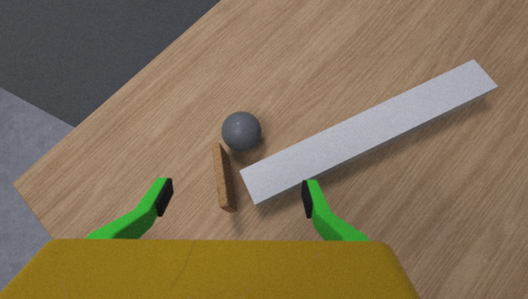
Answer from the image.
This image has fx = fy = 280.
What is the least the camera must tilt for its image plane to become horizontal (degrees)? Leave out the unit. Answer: 19
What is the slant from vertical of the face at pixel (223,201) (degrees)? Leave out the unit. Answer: 90
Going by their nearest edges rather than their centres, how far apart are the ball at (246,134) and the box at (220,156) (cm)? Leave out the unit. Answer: 0.5
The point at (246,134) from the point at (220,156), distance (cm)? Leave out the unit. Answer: 3.3
